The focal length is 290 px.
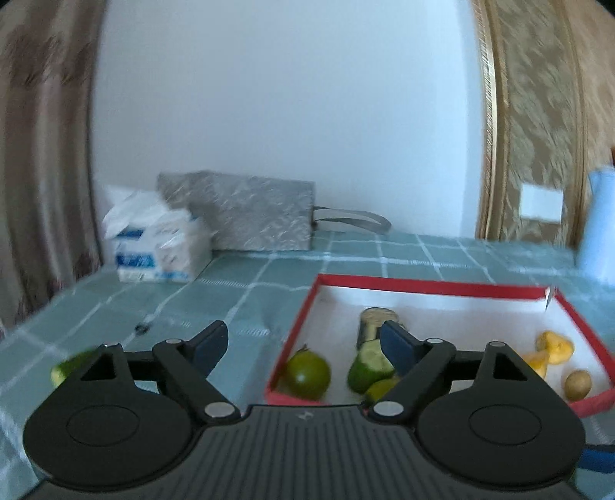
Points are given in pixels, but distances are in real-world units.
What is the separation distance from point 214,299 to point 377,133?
598 millimetres

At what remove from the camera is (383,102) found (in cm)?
66.5

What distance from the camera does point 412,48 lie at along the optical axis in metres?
0.598

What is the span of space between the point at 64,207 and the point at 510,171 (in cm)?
136.4

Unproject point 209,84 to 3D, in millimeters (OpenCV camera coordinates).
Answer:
(-278, -501, 695)

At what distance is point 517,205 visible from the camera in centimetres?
61.0

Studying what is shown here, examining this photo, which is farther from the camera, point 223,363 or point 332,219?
point 332,219

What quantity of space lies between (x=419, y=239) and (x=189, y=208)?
17.83 inches

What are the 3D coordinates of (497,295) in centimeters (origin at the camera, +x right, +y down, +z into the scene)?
(23.6, 4.8, 29.5)

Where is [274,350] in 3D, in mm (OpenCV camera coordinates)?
(-28, 87, 254)

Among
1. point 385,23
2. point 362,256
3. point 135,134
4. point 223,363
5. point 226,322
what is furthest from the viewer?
point 135,134

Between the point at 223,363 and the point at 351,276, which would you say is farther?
the point at 351,276

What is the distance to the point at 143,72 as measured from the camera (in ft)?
2.275

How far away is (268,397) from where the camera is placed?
0.167 meters

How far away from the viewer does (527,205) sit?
604 millimetres

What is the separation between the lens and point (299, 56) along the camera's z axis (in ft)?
2.123

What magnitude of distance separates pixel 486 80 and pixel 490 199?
0.312 metres

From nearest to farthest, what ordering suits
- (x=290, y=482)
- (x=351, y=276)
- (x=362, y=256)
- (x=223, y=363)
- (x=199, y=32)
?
1. (x=290, y=482)
2. (x=223, y=363)
3. (x=351, y=276)
4. (x=362, y=256)
5. (x=199, y=32)

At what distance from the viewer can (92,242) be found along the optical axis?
0.871 metres

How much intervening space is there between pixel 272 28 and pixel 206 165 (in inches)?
17.84

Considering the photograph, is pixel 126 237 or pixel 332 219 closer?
pixel 126 237

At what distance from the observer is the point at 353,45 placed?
61.9 centimetres

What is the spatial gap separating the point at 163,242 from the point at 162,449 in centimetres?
36.4
